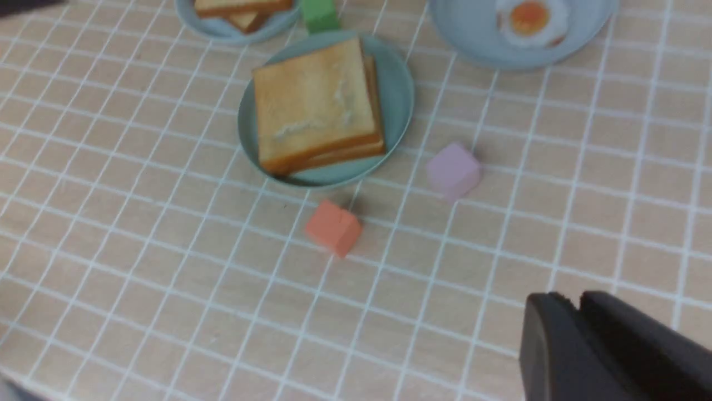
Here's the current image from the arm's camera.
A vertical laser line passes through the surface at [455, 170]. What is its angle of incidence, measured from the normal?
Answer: ~2 degrees.
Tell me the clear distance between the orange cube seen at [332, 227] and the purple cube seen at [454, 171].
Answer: ~7.3 cm.
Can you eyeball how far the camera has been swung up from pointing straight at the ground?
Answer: ~27 degrees.
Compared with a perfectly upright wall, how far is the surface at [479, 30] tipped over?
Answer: ~88 degrees.
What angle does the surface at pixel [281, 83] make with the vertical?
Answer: ~86 degrees.
